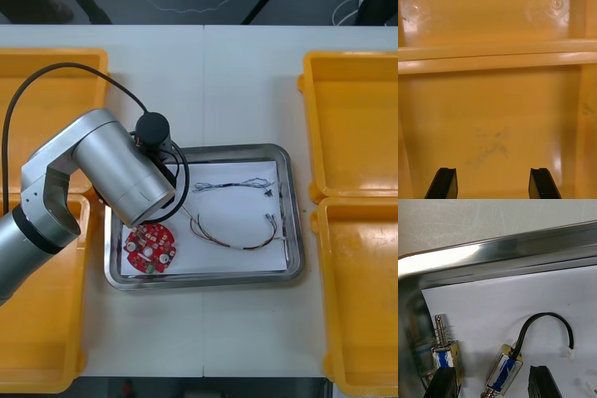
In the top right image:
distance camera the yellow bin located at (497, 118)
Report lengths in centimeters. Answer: Roughly 27.5 centimeters from the viewpoint.
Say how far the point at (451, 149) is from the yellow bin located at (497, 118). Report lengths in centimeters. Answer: Best guess: 9.6 centimeters.
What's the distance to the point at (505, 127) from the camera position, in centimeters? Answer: That's 27.9 centimeters.
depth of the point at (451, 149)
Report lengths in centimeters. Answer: Close to 28.2 centimeters.
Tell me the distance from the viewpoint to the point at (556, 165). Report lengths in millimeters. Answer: Somewhere near 305 millimeters.
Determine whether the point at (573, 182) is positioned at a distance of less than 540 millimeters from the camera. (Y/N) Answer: Y.
